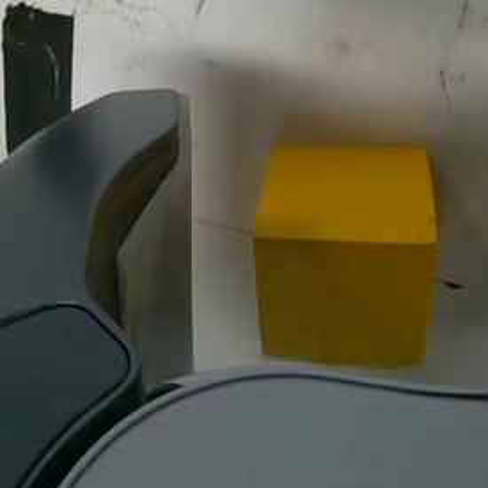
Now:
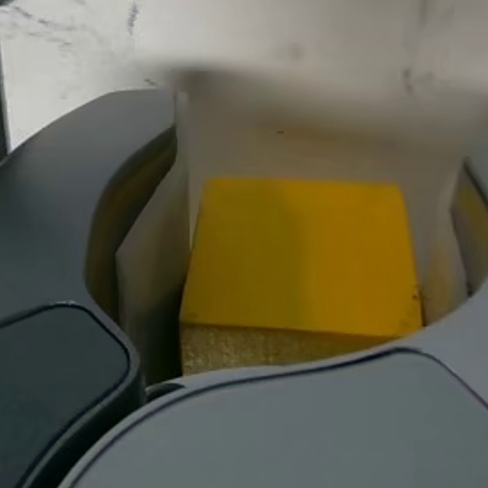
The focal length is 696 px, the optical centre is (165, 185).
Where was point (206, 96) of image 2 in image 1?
[259, 81]
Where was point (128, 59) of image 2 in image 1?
[191, 41]
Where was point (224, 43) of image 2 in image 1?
[281, 33]
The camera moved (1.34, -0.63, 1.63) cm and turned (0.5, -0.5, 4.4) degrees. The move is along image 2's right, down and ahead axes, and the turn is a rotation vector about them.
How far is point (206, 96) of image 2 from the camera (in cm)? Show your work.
Match in image 1: (259, 81)
Lens distortion: small
Corrected for the turn = (259, 81) rotated by (-0.5, 0.5, -4.4) degrees = (257, 80)
Parallax in x = 257 - 206 = 51 px
Pixels from centre = 257 - 165 = 92 px
Depth = (focal length * move right - pixels from centre * move ahead) / parallax = (696 * 1.34 - 92 * 1.63) / 51 = (932.64 - 149.96) / 51 = 782.68 / 51 = 15.3 cm
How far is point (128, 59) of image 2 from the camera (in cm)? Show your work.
Match in image 1: (191, 41)
Lens distortion: small
Corrected for the turn = (191, 41) rotated by (-0.5, 0.5, -4.4) degrees = (186, 45)
Parallax in x = 186 - 128 = 58 px
Pixels from centre = 186 - 165 = 21 px
Depth = (focal length * move right - pixels from centre * move ahead) / parallax = (696 * 1.34 - 21 * 1.63) / 58 = (932.64 - 34.23) / 58 = 898.41 / 58 = 15.5 cm
